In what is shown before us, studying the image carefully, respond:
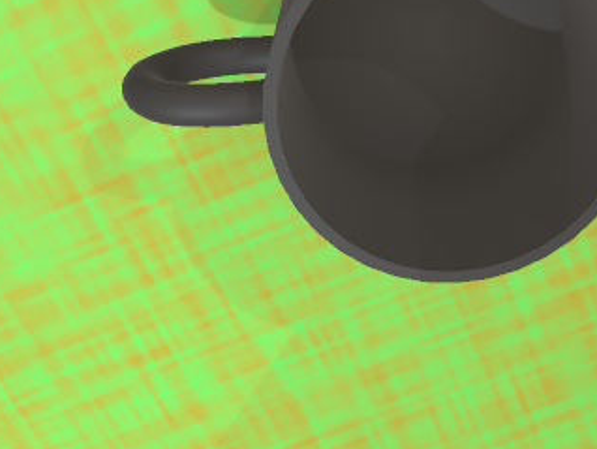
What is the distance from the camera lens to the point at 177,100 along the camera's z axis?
0.222 meters

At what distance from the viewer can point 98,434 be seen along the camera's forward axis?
0.341 m

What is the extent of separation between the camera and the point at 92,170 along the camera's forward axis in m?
0.302

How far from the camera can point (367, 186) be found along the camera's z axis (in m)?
0.265

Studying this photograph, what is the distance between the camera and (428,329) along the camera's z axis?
32.1 centimetres

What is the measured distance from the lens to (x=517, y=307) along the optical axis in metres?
0.317

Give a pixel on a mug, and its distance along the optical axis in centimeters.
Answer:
[430, 83], 28.3 centimeters

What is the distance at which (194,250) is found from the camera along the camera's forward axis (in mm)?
312
